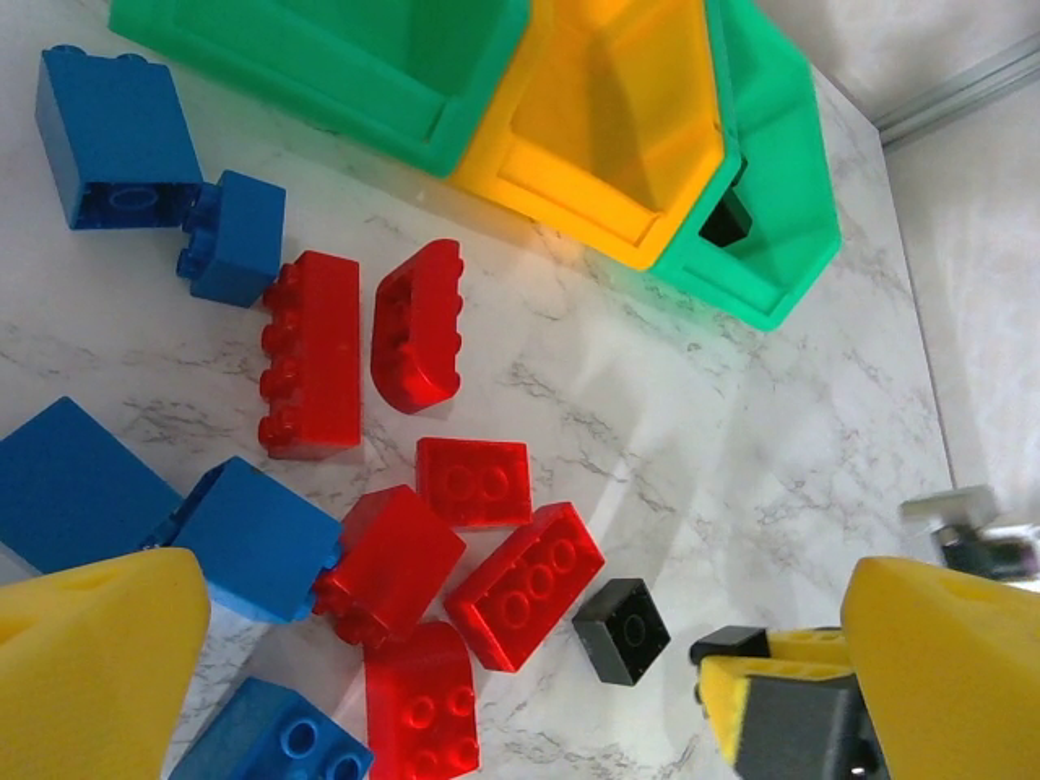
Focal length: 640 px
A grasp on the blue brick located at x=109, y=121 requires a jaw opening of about 4 cm.
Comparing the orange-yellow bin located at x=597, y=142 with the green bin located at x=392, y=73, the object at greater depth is the orange-yellow bin.
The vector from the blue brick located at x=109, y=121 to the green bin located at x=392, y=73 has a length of 9 cm.
